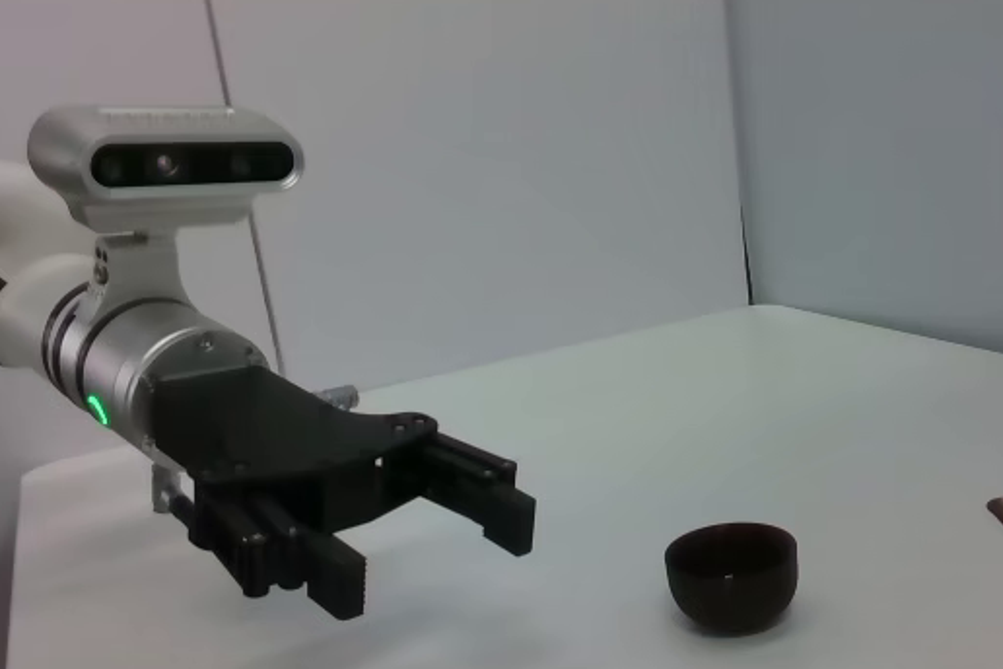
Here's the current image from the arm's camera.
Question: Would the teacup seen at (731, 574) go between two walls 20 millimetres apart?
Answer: no

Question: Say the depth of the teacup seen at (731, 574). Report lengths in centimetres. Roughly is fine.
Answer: roughly 47 centimetres

